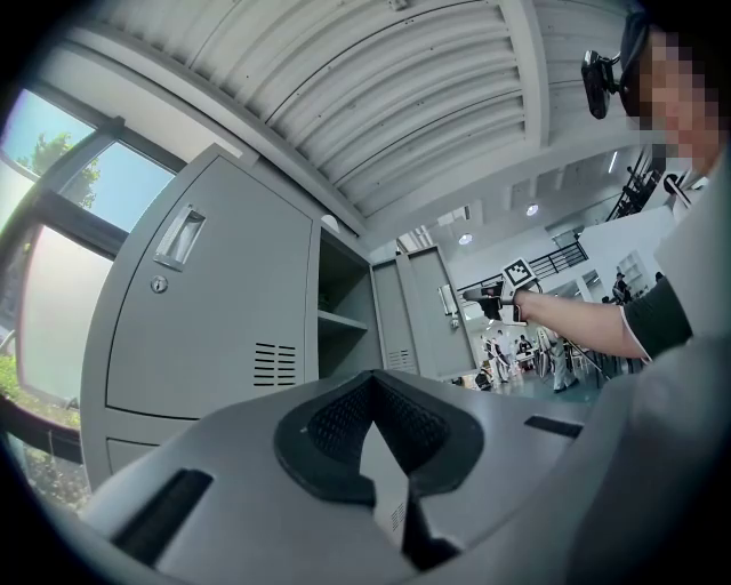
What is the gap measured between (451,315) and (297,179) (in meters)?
1.300

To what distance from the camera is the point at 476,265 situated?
19.231 ft

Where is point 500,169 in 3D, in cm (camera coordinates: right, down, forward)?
(108.0, -97.7, 100.8)

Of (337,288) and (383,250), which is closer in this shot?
(337,288)

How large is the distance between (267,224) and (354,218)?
1.324m

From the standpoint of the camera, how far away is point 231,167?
0.246 m

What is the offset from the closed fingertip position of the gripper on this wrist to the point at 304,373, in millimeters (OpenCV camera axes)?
(-110, 83, 151)

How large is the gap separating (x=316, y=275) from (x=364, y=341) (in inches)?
11.52

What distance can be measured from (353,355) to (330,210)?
4.185 feet

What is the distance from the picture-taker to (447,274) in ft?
1.672

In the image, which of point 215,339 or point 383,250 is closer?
point 215,339

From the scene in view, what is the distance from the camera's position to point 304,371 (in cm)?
26.2

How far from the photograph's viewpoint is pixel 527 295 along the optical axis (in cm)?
31.9

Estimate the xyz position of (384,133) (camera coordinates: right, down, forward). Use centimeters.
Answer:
(13.3, -116.5, 100.9)

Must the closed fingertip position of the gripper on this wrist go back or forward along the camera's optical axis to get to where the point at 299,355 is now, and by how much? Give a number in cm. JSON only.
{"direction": "forward", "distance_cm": 15.7}

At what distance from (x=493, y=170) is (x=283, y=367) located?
1783 millimetres

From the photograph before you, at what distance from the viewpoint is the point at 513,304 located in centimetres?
33.6

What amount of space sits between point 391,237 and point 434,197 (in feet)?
1.835

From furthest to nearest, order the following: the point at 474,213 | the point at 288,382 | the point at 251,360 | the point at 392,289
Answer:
the point at 474,213, the point at 392,289, the point at 288,382, the point at 251,360

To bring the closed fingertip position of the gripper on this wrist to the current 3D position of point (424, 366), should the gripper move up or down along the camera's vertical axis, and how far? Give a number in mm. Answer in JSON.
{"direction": "down", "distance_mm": 151}

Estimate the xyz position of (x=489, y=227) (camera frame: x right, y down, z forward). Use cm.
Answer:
(426.0, -218.6, 506.1)

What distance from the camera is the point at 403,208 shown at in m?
1.492

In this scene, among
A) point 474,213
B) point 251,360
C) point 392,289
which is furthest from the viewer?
point 474,213

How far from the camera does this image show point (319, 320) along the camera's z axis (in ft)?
1.406

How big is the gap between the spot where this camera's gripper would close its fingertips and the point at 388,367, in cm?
41.4

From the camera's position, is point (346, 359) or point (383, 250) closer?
point (346, 359)

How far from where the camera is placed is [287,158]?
0.922 meters
